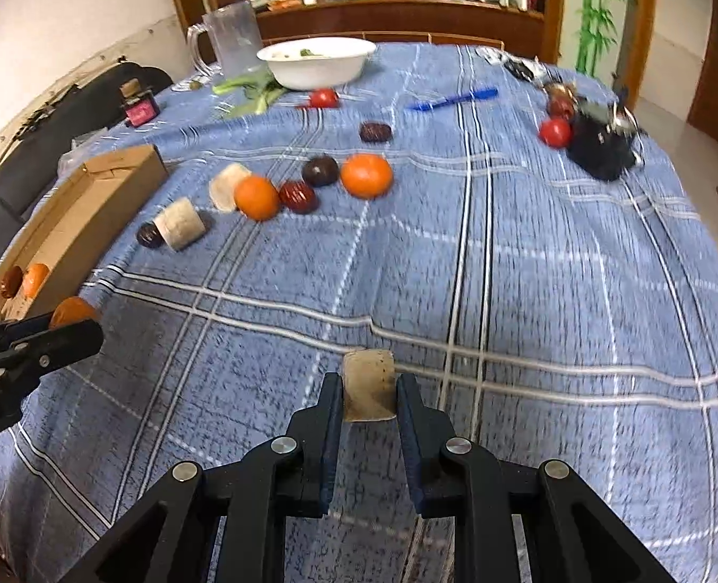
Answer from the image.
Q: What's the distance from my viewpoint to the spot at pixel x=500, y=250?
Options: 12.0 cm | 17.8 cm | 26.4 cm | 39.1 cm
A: 17.8 cm
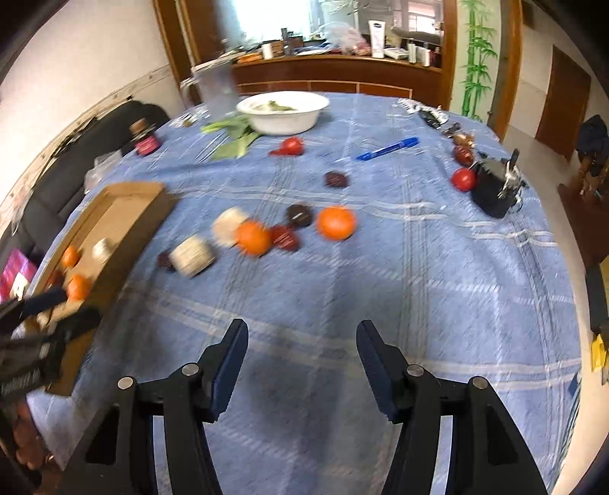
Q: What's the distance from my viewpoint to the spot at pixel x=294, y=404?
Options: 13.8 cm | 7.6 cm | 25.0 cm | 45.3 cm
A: 13.8 cm
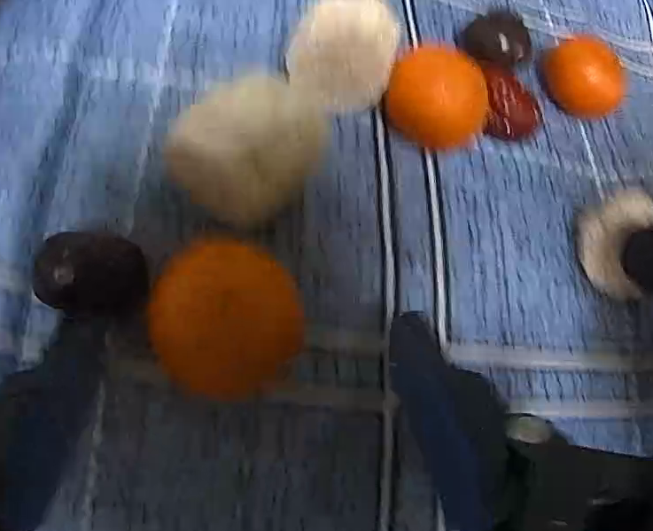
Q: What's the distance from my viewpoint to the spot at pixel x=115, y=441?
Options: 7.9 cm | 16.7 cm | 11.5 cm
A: 11.5 cm
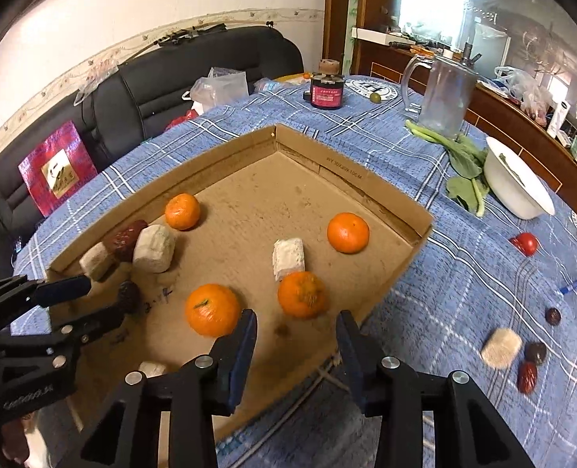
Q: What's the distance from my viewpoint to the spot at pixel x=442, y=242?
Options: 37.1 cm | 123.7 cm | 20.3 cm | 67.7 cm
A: 20.3 cm
